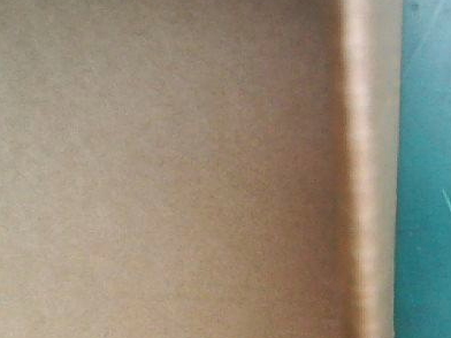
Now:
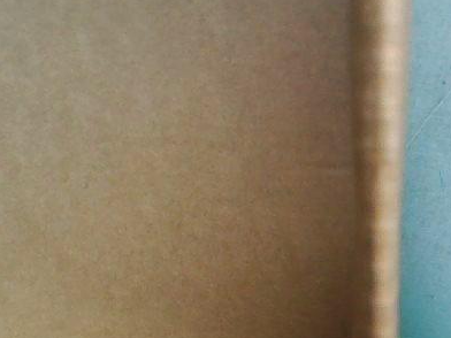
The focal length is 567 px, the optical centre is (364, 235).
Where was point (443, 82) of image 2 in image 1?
[413, 4]
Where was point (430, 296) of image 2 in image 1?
out of view
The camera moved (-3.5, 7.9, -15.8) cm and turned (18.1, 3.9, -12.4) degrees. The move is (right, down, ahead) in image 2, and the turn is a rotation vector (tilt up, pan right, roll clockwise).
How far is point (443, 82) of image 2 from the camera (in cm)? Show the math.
Same point in image 1: (413, 4)
Lens distortion: small
Without the rotation = (413, 4) rotated by (-18.1, -3.9, 12.4) degrees = (399, 205)
Parallax in y = 205 − 82 = 123 px
Pixels from centre = 205 − 235 = -30 px
Depth = (focal length × move down − pixels from centre × move ahead) / parallax = (567 × 7.9 − (-30) × (-15.8)) / 123 = (4479.3 − 474) / 123 = 4005.3 / 123 = 32.6 cm
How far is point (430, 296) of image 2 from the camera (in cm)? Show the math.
Same point in image 1: out of view, so can't triangulate
Depth ≈ 31.8 cm
